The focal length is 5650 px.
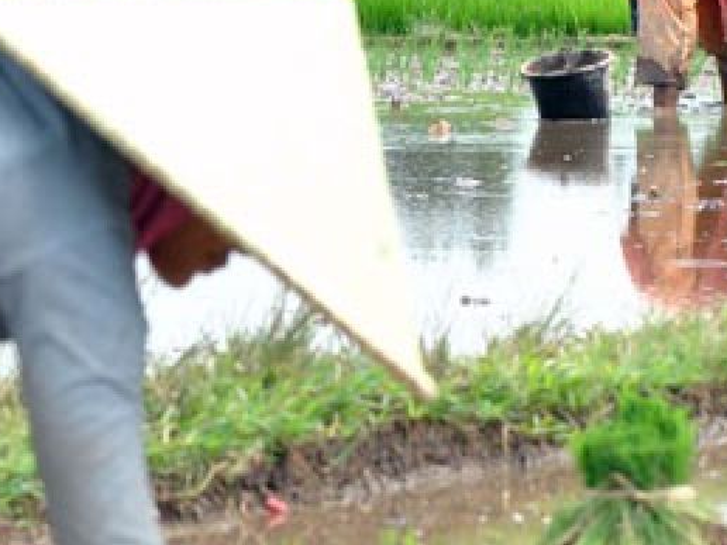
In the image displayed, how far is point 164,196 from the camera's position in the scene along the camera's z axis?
571cm

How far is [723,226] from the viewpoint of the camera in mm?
17405

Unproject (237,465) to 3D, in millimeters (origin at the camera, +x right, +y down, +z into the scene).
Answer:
(-227, 348, 10164)

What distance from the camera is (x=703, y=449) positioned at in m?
11.4

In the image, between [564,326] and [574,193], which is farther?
[574,193]

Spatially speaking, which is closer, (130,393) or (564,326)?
(130,393)

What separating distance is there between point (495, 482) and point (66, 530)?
18.1 feet

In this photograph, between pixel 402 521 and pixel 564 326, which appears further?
pixel 564 326

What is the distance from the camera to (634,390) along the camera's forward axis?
446 inches

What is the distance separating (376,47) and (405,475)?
744 inches

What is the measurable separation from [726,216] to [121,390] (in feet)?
41.3

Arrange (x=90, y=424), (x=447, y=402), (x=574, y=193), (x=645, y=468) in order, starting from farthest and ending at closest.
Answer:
(x=574, y=193), (x=447, y=402), (x=645, y=468), (x=90, y=424)

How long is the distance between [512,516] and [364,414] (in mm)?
524

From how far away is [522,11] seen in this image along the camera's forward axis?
29.9m

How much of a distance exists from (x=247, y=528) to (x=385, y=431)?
0.82m

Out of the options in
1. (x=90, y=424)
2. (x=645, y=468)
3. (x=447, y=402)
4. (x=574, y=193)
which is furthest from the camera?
(x=574, y=193)

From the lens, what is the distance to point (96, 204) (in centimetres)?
547

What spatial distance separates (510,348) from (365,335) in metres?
6.48

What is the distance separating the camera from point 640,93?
86.5ft

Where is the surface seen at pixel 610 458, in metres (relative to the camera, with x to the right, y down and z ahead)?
(0.39, 0.29, 8.82)

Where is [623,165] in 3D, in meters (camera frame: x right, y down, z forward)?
(0.95, -0.39, 20.64)

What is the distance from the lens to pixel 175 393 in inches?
419

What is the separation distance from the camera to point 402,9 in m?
30.7
